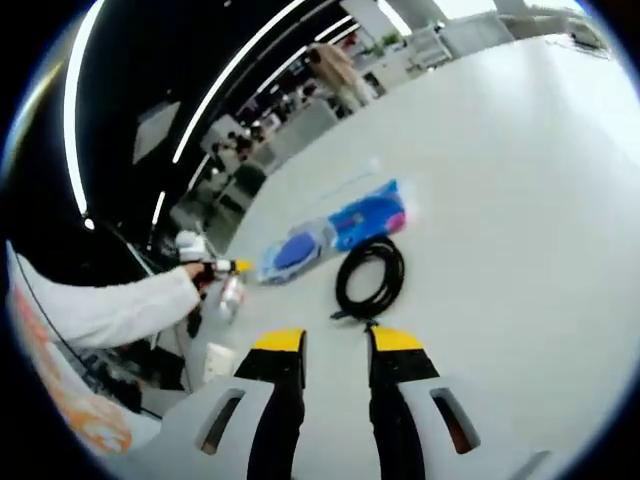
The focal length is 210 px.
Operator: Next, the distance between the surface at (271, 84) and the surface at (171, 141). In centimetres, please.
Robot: 235.4 centimetres.
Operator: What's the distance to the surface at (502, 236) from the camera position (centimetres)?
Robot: 17.3 centimetres.
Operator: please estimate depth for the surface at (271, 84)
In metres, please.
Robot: 2.853 metres.
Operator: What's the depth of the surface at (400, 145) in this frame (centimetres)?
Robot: 42.5 centimetres.
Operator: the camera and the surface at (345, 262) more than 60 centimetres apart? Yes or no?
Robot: No.
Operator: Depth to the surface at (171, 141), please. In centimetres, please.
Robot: 309.8 centimetres.
